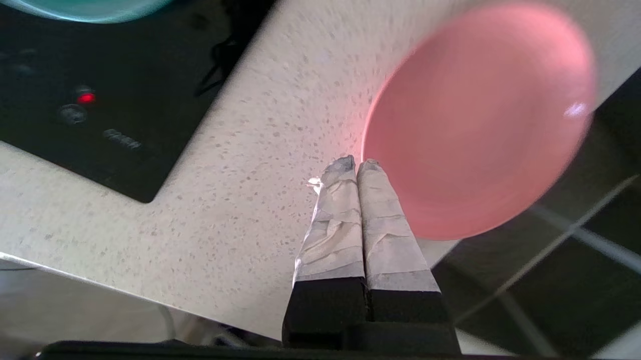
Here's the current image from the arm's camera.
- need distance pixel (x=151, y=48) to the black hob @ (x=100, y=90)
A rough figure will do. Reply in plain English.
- Straight-line distance, pixel (x=151, y=48) to the black hob @ (x=100, y=90): 46 mm.
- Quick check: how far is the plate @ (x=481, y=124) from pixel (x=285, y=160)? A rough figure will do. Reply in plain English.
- The actual distance between the plate @ (x=481, y=124) and pixel (x=285, y=160) is close to 174 mm.
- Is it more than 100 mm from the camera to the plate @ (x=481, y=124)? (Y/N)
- Y
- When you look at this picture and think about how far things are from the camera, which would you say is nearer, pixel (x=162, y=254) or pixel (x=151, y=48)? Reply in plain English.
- Comparing pixel (x=162, y=254) with pixel (x=151, y=48), the nearer to the camera is pixel (x=151, y=48).
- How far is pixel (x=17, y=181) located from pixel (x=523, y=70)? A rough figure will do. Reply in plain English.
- As the crow flies, pixel (x=17, y=181) to pixel (x=523, y=70) is 399 mm.
